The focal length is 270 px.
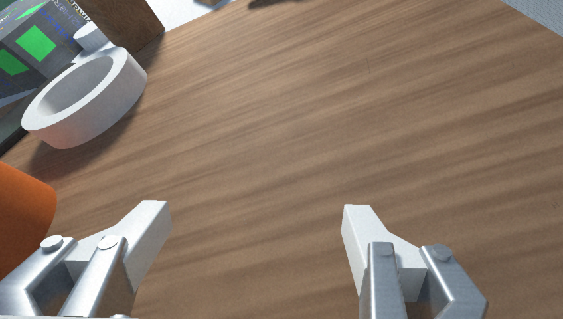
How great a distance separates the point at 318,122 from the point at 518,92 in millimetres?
87

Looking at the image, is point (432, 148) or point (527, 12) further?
point (527, 12)

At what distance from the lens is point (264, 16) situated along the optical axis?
24.0 centimetres

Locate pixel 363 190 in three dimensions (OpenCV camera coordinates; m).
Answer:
(0.034, 0.013, 0.112)

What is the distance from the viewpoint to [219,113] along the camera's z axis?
0.582 feet

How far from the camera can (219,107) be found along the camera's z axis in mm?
181

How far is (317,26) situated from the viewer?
0.199 meters

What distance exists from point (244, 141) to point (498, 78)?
0.127 meters

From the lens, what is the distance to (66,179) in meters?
0.193

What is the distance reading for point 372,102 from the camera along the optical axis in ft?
0.453

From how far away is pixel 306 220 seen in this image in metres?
0.112

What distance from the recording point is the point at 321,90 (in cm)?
15.7

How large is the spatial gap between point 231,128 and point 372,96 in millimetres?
84

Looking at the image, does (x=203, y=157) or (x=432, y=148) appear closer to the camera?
(x=432, y=148)

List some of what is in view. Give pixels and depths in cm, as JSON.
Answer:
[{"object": "box", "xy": [37, 42], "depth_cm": 32.2}, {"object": "cap", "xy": [90, 36], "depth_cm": 34.5}, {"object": "block", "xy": [124, 21], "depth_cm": 27.5}]

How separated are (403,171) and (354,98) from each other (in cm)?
5.2

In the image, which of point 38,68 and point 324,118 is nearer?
point 324,118

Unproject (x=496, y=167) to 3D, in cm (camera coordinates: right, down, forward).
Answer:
(8.0, 0.3, 9.9)
